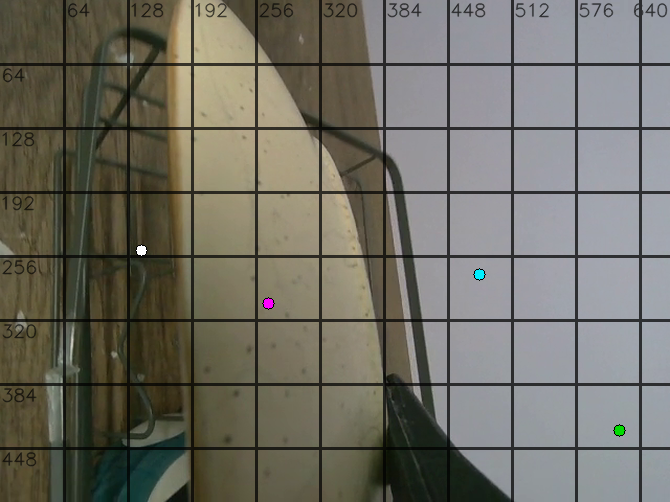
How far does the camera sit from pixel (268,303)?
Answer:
around 55 millimeters
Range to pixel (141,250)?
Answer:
around 278 millimeters
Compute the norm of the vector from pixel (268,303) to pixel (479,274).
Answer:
around 474 millimeters
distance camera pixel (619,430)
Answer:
around 392 millimeters
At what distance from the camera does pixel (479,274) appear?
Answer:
around 491 millimeters
